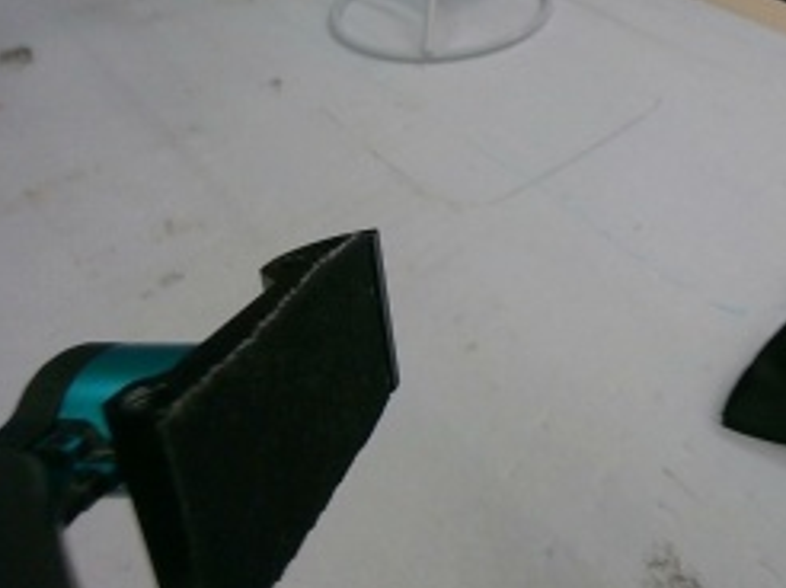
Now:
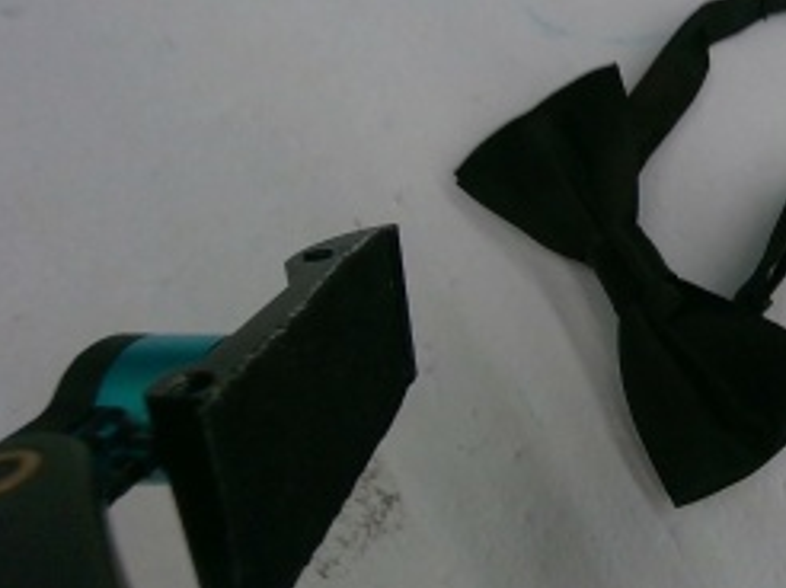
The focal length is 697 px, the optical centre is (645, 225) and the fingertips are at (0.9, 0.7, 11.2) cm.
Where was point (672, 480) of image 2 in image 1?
out of view
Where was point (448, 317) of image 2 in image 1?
[758, 519]
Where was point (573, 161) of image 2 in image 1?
out of view
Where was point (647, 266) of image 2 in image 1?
out of view
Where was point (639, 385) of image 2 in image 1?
out of view
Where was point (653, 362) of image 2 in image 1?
out of view
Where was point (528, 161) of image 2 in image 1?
[767, 392]
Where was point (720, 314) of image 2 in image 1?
out of view
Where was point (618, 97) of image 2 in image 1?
out of view
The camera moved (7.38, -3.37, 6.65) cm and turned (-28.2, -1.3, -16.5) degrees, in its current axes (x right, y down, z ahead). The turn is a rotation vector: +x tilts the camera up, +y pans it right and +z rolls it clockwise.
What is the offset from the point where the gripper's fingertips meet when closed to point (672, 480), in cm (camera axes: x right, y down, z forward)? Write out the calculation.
In image 1: out of view, so can't triangulate
Depth ≈ 15.3 cm
Right of the camera = (x - centre x) * depth / focal length = (672 - 645) * 15.3 / 697 = 0.6 cm
Down from the camera = (y - centre y) * depth / focal length = (480 - 225) * 15.3 / 697 = 5.6 cm
Offset = (right, down, depth) - fingertips = (0.6, 5.6, 15.3) - (0.9, 0.7, 11.2) = (-0.3, 4.9, 4.1) cm
Is that point where the fingertips would close? no
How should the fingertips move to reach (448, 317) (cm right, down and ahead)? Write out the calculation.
In image 1: (758, 519)
Lens distortion: small
Without the rotation = (758, 519) rotated by (28.2, 1.3, 16.5) degrees = (730, 185)
Disparity in x = 730 - 448 = 282 px
Pixels from centre = 730 - 645 = 85 px
Depth = (focal length * move right - pixels from centre * move ahead) / disparity = (697 * 7.38 - 85 * 6.65) / 282 = (5143.86 - 565.25) / 282 = 4578.61 / 282 = 16.2 cm
Right of the camera = (x - centre x) * depth / focal length = (448 - 645) * 16.2 / 697 = -4.6 cm
Down from the camera = (y - centre y) * depth / focal length = (317 - 225) * 16.2 / 697 = 2.1 cm
Offset = (right, down, depth) - fingertips = (-4.6, 2.1, 16.2) - (0.9, 0.7, 11.2) = (-5.5, 1.4, 5.0) cm
Is that point where the fingertips would close? no
